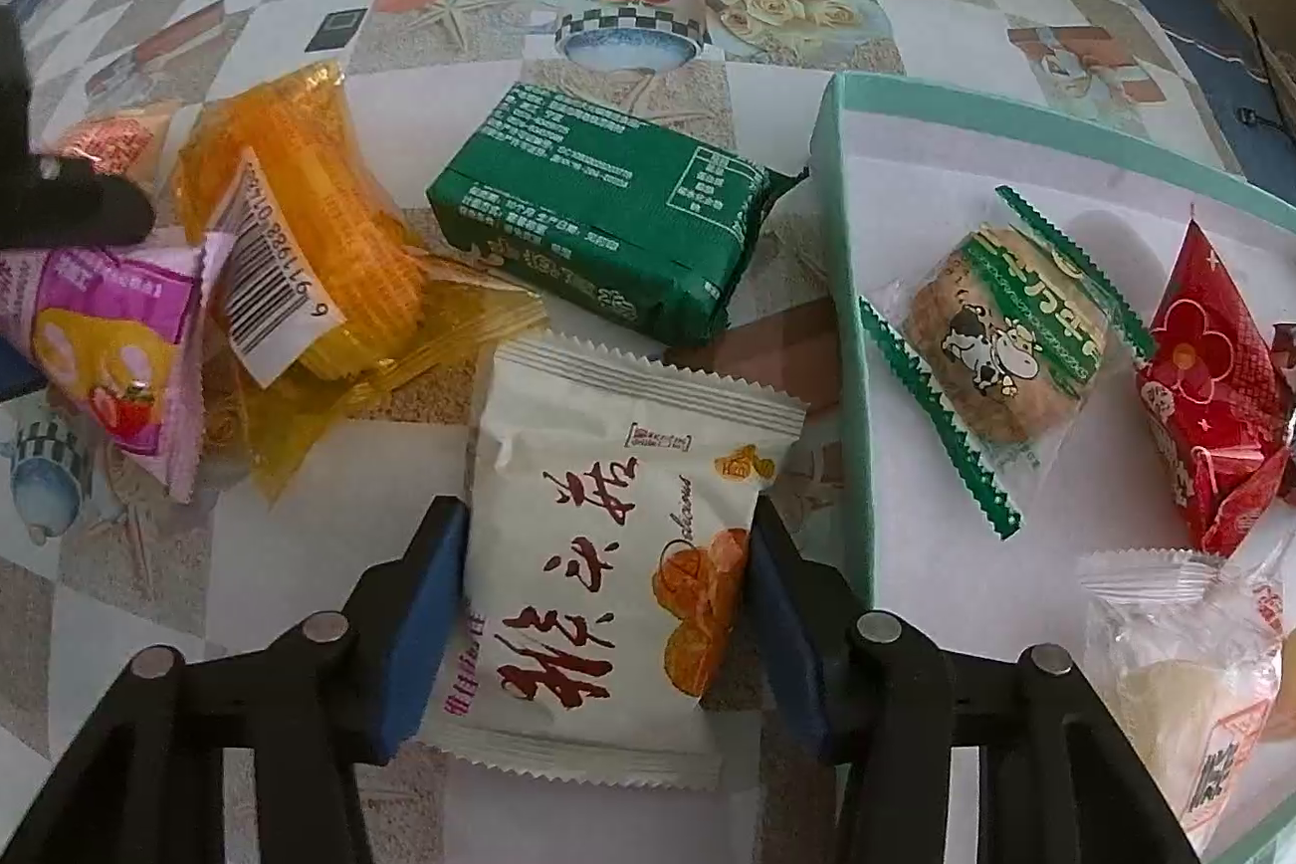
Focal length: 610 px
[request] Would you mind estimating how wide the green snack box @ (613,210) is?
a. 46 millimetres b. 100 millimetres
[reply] a. 46 millimetres
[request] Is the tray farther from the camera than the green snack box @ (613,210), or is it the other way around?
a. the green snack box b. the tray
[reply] b. the tray
